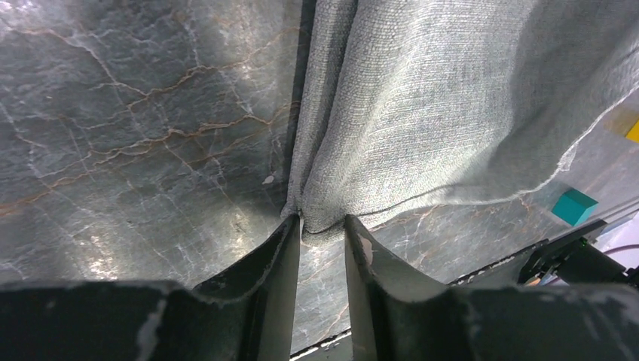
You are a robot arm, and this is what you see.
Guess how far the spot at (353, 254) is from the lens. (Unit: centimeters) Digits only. 9.9
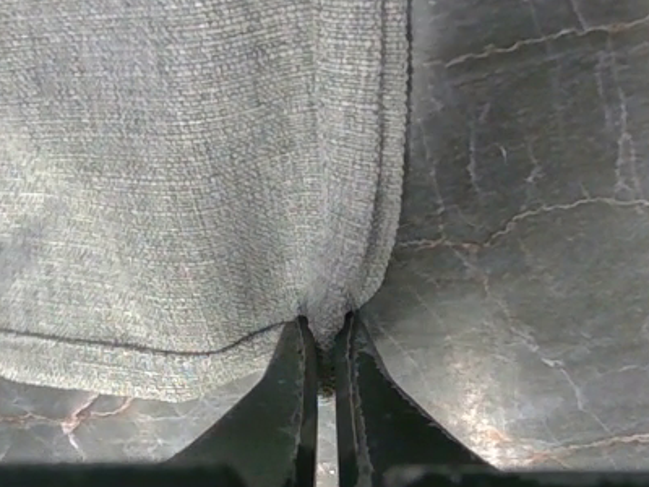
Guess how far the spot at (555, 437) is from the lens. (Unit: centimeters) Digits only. 15.0
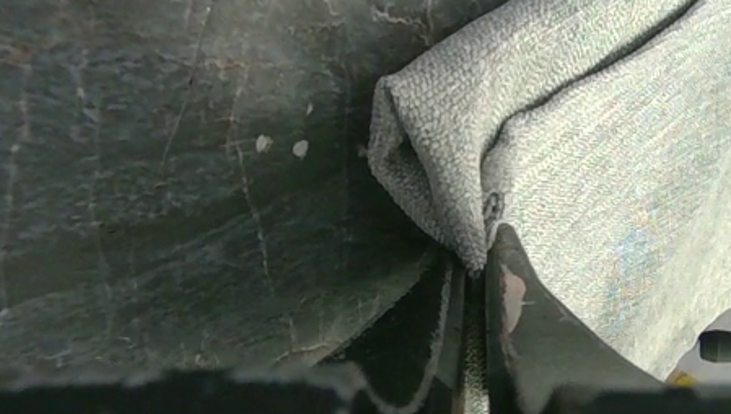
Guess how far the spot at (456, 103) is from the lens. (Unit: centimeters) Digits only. 11.4
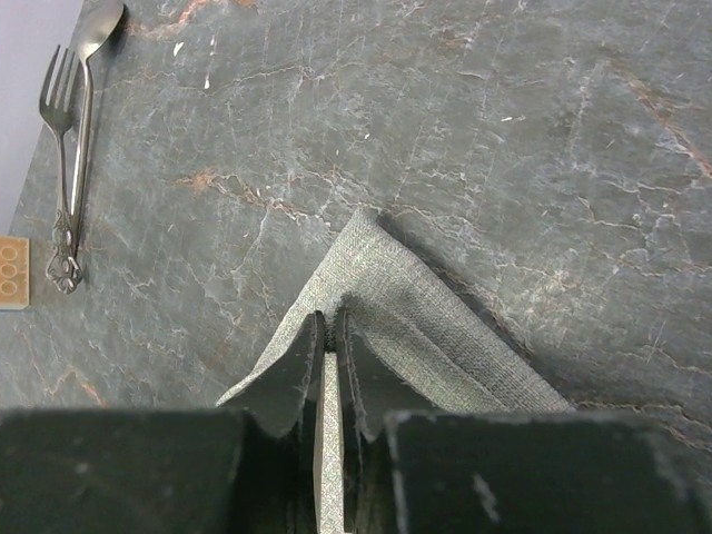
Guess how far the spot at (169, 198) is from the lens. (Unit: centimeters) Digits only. 28.3
